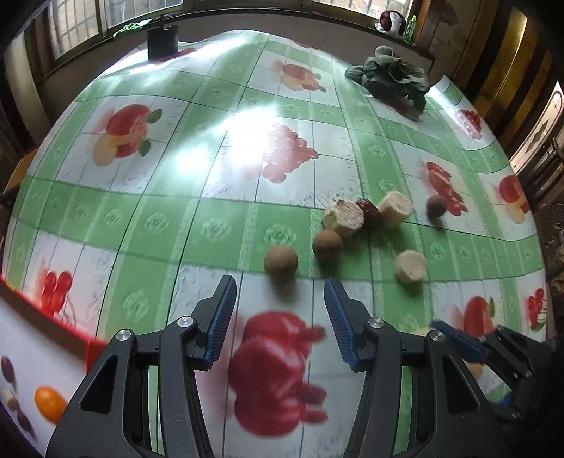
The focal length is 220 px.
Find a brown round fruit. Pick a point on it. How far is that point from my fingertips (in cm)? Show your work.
Where the fingertips would meet: pixel (279, 286), depth: about 13.1 cm
Brown round fruit: pixel (328, 242), depth: about 14.2 cm
Ahead = object depth - fingertip depth = 14.2 - 13.1 = 1.1 cm
Right of the fingertips: about 3.3 cm
Down from the fingertips: about -2.7 cm
Straight-line distance = sqrt(ahead^2 + right^2 + down^2) = sqrt(1.1^2 + 3.3^2 + (-2.7)^2) = 4.4 cm
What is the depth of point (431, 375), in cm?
4.8
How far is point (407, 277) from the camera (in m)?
0.143
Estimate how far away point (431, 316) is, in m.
0.138
